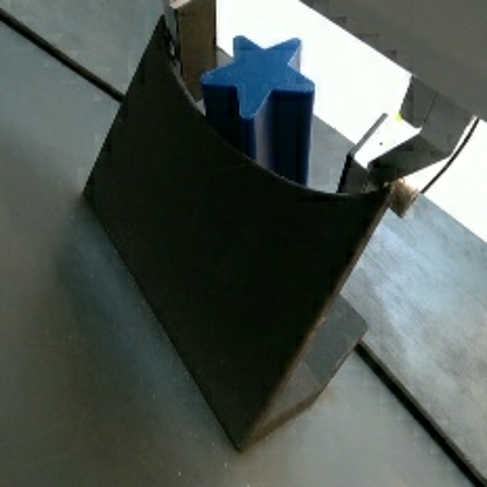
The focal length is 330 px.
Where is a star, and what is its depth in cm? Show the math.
Location: (261, 103)
Endpoints: (207, 106), (312, 110)
Apparent span = √((312 - 207)² + (110 - 106)²) = 105 px
True span ≈ 4.1 cm
Depth = focal length · true span / apparent span = 330 · 4.1 / 105 = 12.9 cm
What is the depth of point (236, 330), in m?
0.109
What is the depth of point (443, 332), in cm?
30.4
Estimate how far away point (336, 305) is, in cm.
18.8
